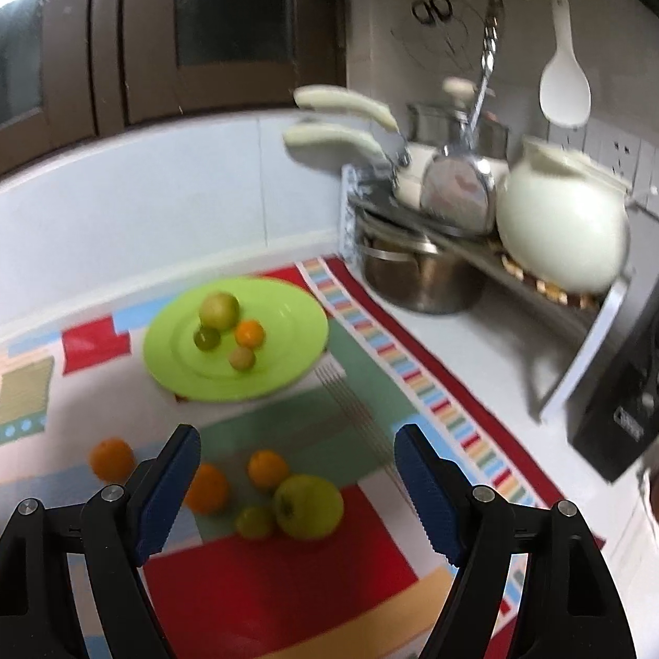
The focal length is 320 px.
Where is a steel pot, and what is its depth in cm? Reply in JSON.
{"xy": [407, 268], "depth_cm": 38.0}
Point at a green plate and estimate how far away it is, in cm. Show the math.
Position in the image: (294, 321)
Edges: (143, 354), (327, 324)
Span in the image = sqrt((327 - 143)^2 + (354 - 324)^2) = 186 px
Physical span: about 21.6 cm
Distance = focal length * physical span / span in the image = 320 * 21.6 / 186 = 37.2 cm
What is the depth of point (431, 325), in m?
0.399
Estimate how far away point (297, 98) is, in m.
0.312
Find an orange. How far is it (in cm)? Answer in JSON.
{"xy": [207, 497], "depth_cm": 20.5}
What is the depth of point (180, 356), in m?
0.352
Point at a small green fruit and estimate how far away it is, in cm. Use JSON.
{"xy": [256, 520], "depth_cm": 19.8}
